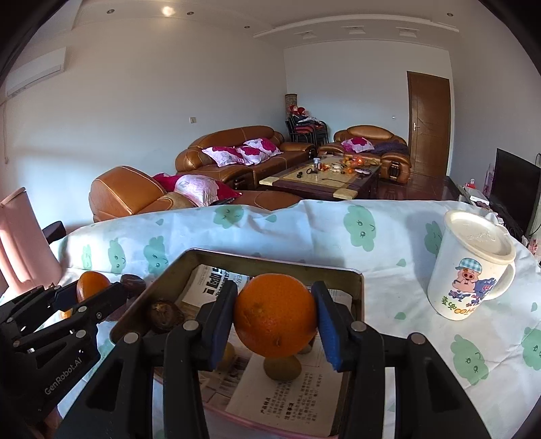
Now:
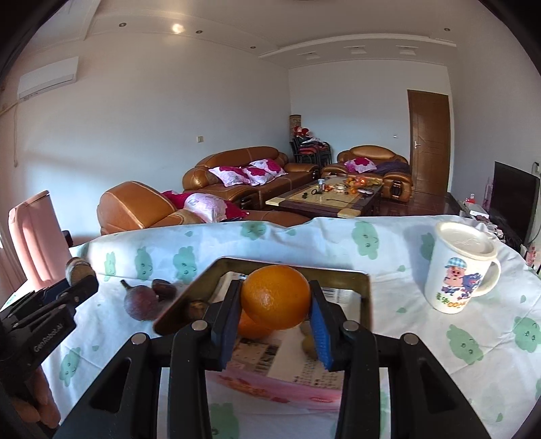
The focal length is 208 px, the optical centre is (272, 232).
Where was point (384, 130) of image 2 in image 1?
[382, 110]
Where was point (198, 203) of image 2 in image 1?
[189, 185]
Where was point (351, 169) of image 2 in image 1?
[348, 148]
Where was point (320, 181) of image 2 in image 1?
[316, 160]
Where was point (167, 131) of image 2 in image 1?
[158, 113]
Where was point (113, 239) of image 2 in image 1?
[89, 231]
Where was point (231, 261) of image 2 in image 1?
[201, 253]
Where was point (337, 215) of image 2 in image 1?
[333, 195]
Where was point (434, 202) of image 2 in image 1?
[433, 185]
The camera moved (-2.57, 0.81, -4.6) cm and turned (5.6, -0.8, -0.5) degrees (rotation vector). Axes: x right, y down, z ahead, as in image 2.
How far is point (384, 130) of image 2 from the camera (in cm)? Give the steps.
Same point in image 1: (382, 110)
Lens distortion: too large to triangulate
Depth ≈ 332.5 cm
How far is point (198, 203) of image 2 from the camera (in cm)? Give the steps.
Same point in image 1: (189, 185)
Lens distortion: too large to triangulate
Depth ≈ 133.1 cm
